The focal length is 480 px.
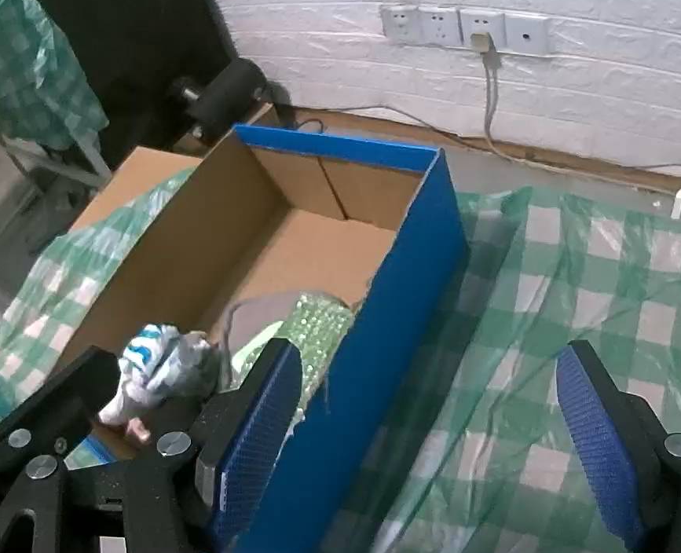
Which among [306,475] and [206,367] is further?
[206,367]

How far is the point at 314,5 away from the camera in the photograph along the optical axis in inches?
36.55

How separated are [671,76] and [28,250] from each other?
68.59 inches

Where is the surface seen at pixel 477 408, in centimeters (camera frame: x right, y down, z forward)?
(9.3, 9.4, 32.3)

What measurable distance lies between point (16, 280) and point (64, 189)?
337 millimetres

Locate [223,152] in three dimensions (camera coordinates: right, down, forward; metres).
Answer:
(-0.115, -0.115, 0.446)

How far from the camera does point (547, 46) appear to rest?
712 millimetres

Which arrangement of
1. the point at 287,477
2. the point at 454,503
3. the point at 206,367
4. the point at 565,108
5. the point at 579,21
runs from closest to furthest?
the point at 287,477 → the point at 454,503 → the point at 206,367 → the point at 579,21 → the point at 565,108

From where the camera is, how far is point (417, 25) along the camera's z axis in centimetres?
83.1

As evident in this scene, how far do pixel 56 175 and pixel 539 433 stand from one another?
1.726m

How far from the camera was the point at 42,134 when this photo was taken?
2.687 ft

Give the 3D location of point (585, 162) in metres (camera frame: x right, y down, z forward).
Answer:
(0.485, -0.225, 0.862)

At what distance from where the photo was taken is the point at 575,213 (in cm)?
38.1

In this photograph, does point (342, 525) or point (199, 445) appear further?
point (342, 525)

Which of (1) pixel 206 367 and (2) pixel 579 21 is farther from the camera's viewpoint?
(2) pixel 579 21

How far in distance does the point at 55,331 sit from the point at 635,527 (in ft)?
2.073

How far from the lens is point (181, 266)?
43.9 centimetres

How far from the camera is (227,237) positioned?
47.6cm

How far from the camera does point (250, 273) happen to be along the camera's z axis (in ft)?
1.587

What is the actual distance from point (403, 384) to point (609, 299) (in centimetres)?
17.6

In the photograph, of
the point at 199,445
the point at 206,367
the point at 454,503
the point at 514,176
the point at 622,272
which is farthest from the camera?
the point at 514,176

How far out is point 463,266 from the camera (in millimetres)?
395

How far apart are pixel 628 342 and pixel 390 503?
8.41 inches
